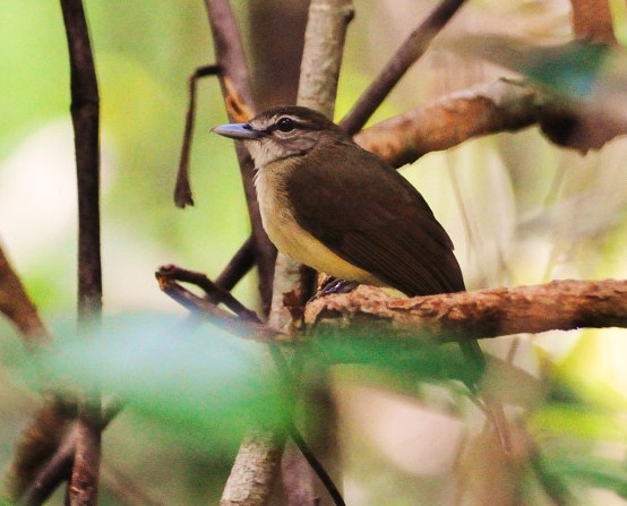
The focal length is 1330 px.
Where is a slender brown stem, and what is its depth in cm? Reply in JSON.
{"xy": [187, 138], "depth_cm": 53.9}
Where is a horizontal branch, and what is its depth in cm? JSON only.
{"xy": [487, 120], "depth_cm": 56.4}
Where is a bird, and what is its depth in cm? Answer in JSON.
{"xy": [346, 207], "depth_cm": 57.5}
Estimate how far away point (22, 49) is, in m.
0.76
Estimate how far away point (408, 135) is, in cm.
57.2
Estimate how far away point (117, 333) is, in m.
0.30
